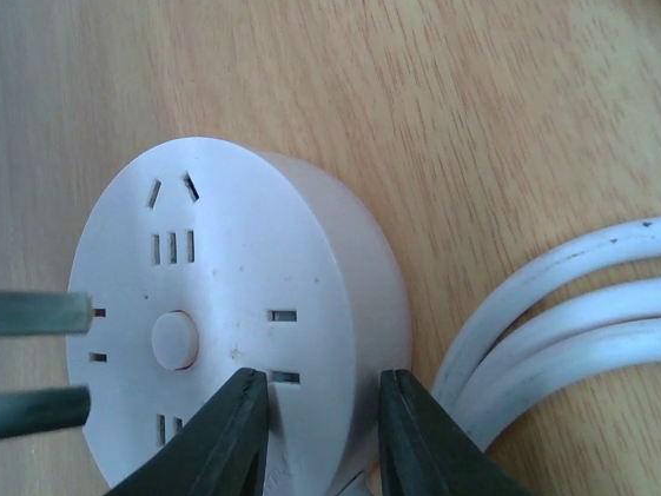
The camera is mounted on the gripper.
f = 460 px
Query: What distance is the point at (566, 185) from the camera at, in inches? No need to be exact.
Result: 4 in
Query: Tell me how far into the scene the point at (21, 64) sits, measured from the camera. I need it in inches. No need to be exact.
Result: 9 in
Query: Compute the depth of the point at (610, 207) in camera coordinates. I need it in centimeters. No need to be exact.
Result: 9 cm
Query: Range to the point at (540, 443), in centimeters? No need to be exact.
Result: 10 cm
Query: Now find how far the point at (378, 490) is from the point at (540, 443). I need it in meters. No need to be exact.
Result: 0.04 m
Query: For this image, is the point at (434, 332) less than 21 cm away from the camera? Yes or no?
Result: yes
